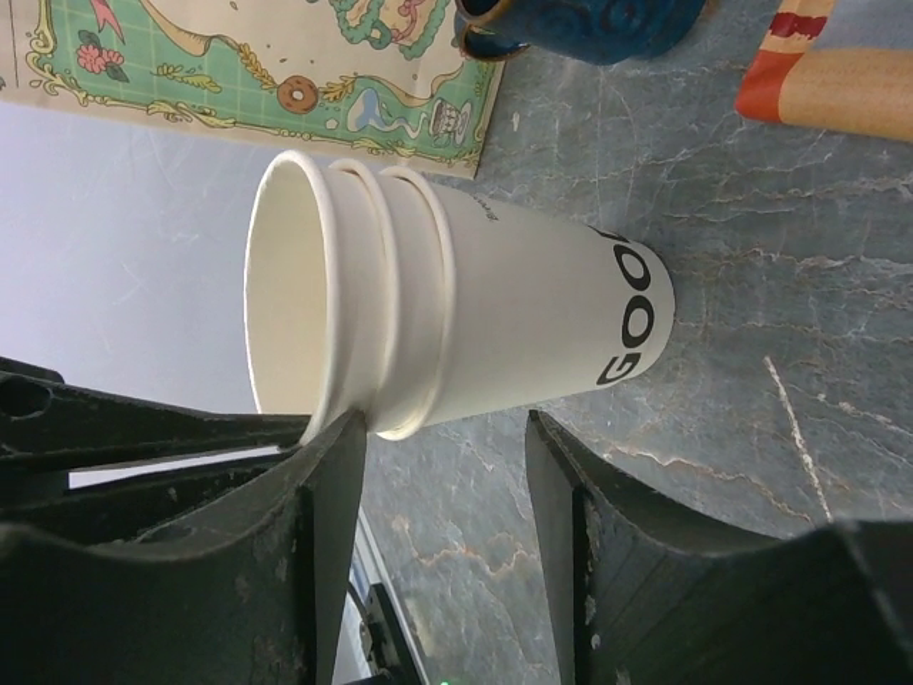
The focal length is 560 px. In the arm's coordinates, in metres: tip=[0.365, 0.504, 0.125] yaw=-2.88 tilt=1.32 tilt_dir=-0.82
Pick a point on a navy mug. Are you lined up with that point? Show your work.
Navy mug: pixel (597, 32)
Going straight down, the gripper lands at: (446, 421)
Gap right in the image ≈ 0.002 m
Gap up in the image ≈ 0.137 m
Image right, in the arm's axes = (cos(yaw), sin(yaw)) = (cos(-2.88), sin(-2.88)) = (-0.966, -0.259)
Image up, in the arm's axes = (-sin(yaw), cos(yaw)) = (0.259, -0.966)
Move = gap right * image right + gap up * image up = 0.002 * (-0.966, -0.259) + 0.137 * (0.259, -0.966) = (0.034, -0.133) m
New position = tip + move = (0.365, 0.504) + (0.034, -0.133) = (0.399, 0.371) m
Distance to move = sqrt(0.034^2 + (-0.133)^2) = 0.137 m
Lined up (within 0.02 m)? 0.137 >= 0.02, so no
